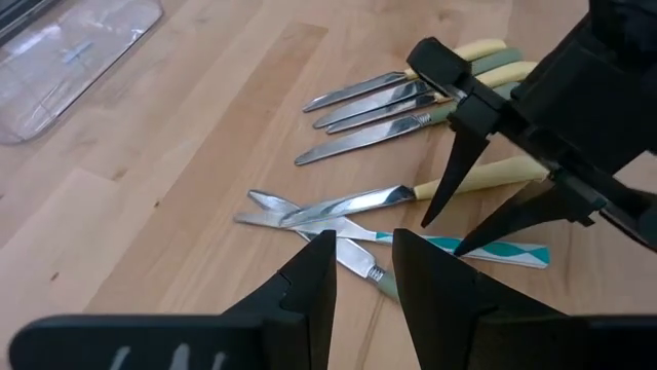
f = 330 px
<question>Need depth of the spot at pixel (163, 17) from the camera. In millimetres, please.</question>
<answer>Approx. 403 millimetres.</answer>
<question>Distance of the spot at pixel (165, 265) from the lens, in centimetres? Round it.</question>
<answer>Approx. 24 centimetres.</answer>
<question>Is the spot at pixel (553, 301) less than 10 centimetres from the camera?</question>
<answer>No.</answer>
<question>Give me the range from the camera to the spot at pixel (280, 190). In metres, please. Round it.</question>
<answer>Approx. 0.27 metres.</answer>
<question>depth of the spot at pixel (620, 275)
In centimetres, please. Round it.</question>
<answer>Approx. 23 centimetres.</answer>
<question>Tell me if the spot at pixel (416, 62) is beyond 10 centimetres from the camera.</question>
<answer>Yes.</answer>
